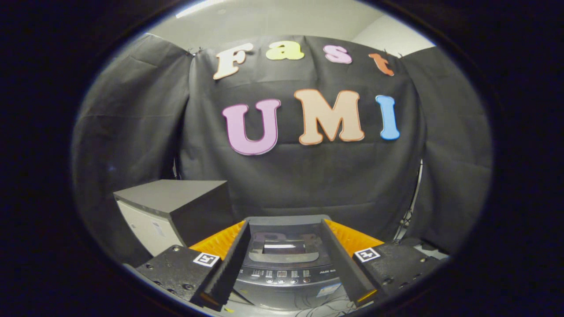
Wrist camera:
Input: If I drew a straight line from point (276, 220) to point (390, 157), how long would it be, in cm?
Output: 67.9 cm
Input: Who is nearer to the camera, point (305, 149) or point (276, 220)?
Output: point (276, 220)
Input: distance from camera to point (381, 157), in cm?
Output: 63.5 cm
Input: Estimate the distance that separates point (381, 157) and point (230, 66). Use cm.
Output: 104.7 cm
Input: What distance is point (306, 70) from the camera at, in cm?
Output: 59.5 cm
